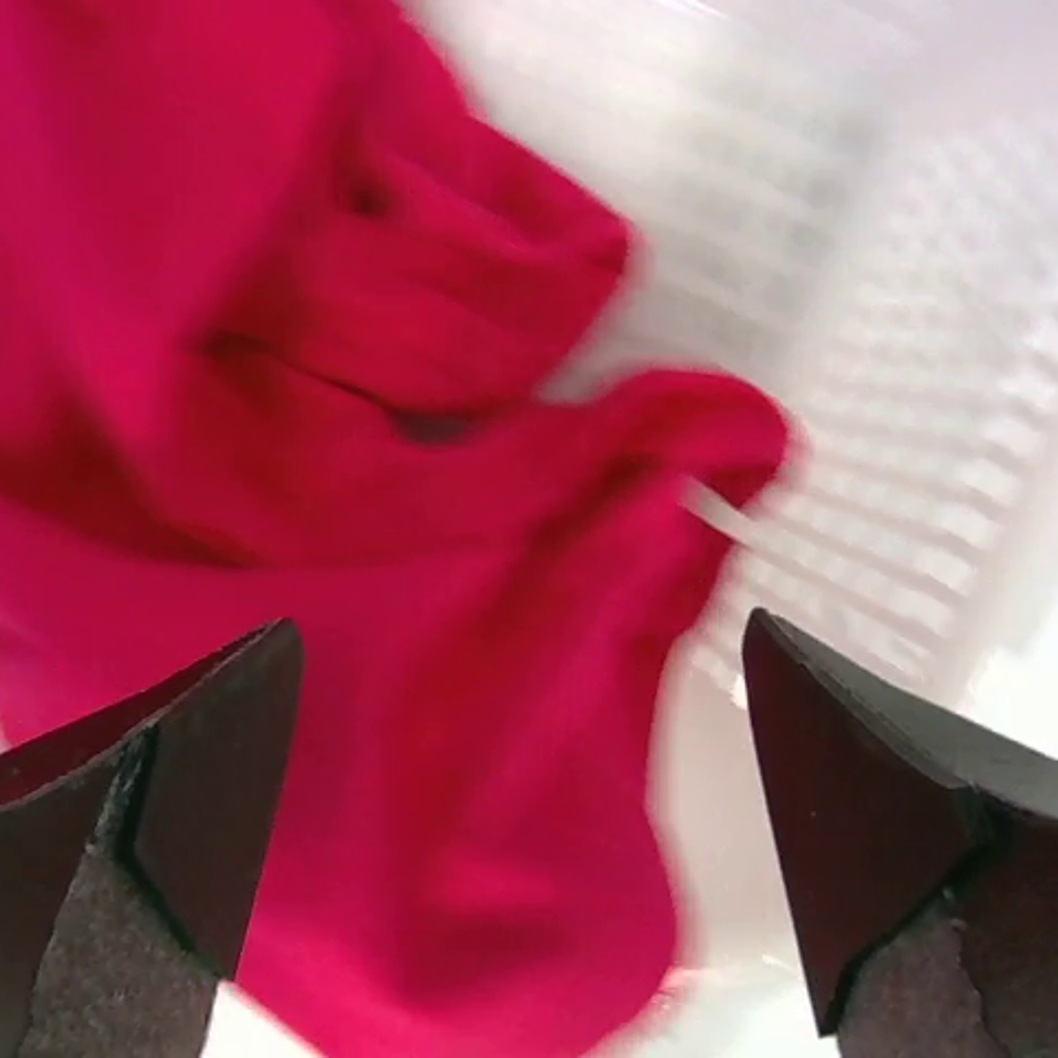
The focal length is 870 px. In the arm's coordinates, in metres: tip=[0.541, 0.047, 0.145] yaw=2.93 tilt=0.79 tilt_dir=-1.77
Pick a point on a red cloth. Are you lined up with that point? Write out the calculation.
Red cloth: at (195, 309)
Going straight down, the gripper lands at: (527, 558)
Offset right in the picture ≈ -0.081 m
Offset up in the picture ≈ 0.068 m
Picture right, in the arm's axes = (cos(yaw), sin(yaw)) = (cos(2.93), sin(2.93)) = (-0.978, 0.210)
Picture up, in the arm's axes = (-sin(yaw), cos(yaw)) = (-0.210, -0.978)
Move = offset right × picture right + offset up × picture up = -0.081 × (-0.978, 0.210) + 0.068 × (-0.210, -0.978) = (0.065, -0.084) m
Target = tip + move = (0.541, 0.047) + (0.065, -0.084) = (0.606, -0.037) m
Length of the move = √(0.065² + (-0.084)²) = 0.106 m
Lined up (within 0.02 m)? 0.106 ≥ 0.02, so no
